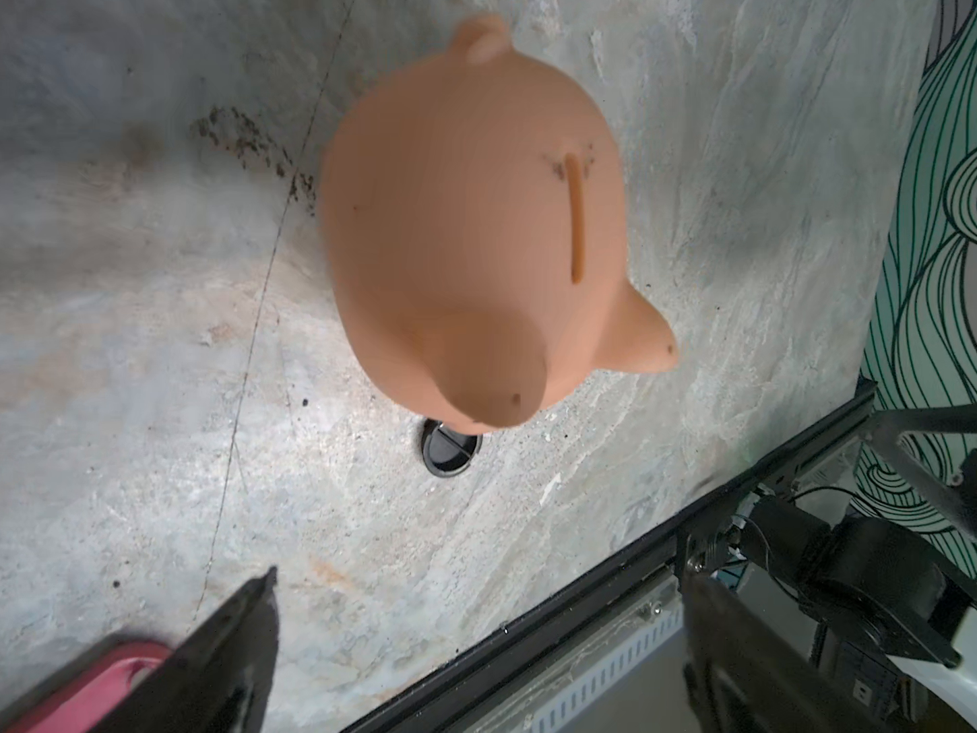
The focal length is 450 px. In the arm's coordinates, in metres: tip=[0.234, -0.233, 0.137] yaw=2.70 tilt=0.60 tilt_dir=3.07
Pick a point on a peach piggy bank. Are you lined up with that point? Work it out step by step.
Peach piggy bank: at (471, 206)
Spot straight below the gripper: (323, 393)
Error right in the picture ~ 0.020 m
Error up in the picture ~ 0.074 m
Picture right, in the arm's axes = (cos(yaw), sin(yaw)) = (cos(2.70), sin(2.70)) = (-0.904, 0.427)
Picture up, in the arm's axes = (-sin(yaw), cos(yaw)) = (-0.427, -0.904)
Move = error right * picture right + error up * picture up = 0.020 * (-0.904, 0.427) + 0.074 * (-0.427, -0.904) = (-0.050, -0.058) m
Goal = tip + move = (0.234, -0.233) + (-0.050, -0.058) = (0.184, -0.291) m
Length of the move = sqrt((-0.050)**2 + (-0.058)**2) = 0.077 m
Lined up (within 0.02 m)? 0.077 >= 0.02, so no
